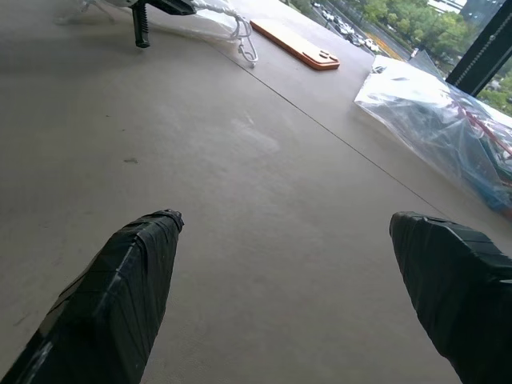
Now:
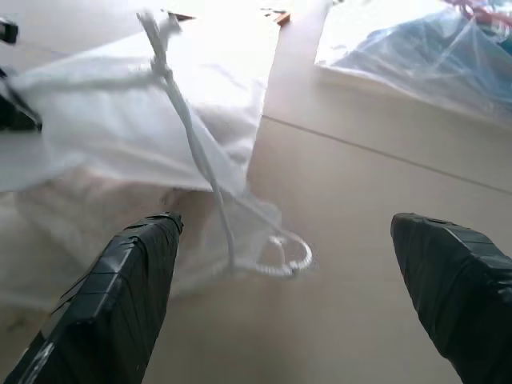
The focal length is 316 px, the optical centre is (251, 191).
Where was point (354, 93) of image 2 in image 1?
[373, 132]
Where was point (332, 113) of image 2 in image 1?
[356, 137]
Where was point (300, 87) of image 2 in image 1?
[338, 112]
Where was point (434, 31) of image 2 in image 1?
[437, 117]
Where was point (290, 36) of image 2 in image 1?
[336, 78]
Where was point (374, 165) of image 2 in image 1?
[376, 176]
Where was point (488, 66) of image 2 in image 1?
[465, 150]
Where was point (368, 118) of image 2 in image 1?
[378, 150]
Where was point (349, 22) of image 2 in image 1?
[383, 86]
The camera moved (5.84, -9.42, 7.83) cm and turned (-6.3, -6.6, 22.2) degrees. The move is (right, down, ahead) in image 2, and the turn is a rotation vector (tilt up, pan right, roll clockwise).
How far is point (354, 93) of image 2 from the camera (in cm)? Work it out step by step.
Same point in image 1: (373, 132)
Lens distortion: small
Without the rotation = (373, 132) rotated by (6.3, 6.6, -22.2) degrees = (380, 39)
Parallax in y = 39 - 93 = -54 px
Pixels from centre = 39 - 191 = -152 px
Depth = (focal length * move down - pixels from centre * move ahead) / parallax = (316 * (-9.42) - (-152) * 7.83) / (-54) = (-2976.72 - (-1190.16)) / (-54) = -1786.56 / (-54) = 33.1 cm
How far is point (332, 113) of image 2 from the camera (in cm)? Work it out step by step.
Same point in image 1: (356, 137)
Lens distortion: small
Without the rotation = (356, 137) rotated by (6.3, 6.6, -22.2) degrees = (364, 52)
Parallax in y = 52 - 113 = -61 px
Pixels from centre = 52 - 191 = -139 px
Depth = (focal length * move down - pixels from centre * move ahead) / parallax = (316 * (-9.42) - (-139) * 7.83) / (-61) = (-2976.72 - (-1088.37)) / (-61) = -1888.35 / (-61) = 31.0 cm
